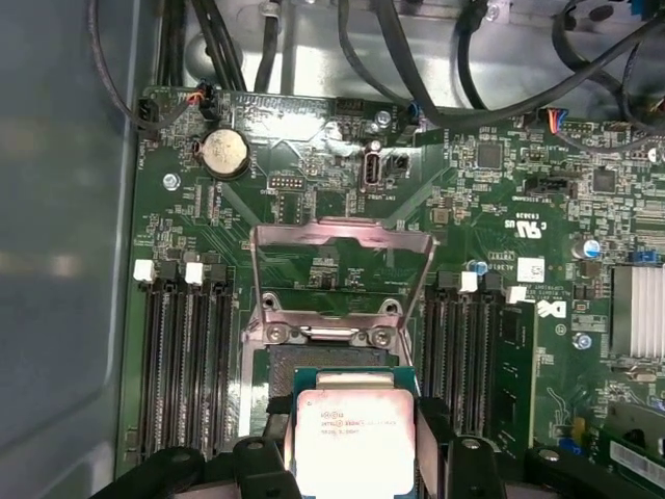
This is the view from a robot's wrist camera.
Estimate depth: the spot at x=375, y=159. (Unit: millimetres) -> ~179 mm
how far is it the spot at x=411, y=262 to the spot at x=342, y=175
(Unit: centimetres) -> ~5.2 cm
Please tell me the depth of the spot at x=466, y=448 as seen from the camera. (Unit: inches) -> ~4.1 in
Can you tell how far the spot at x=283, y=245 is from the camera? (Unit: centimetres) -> ~18.8 cm
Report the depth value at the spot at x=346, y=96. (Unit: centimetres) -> ~20.6 cm
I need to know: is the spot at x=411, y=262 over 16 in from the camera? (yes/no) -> no
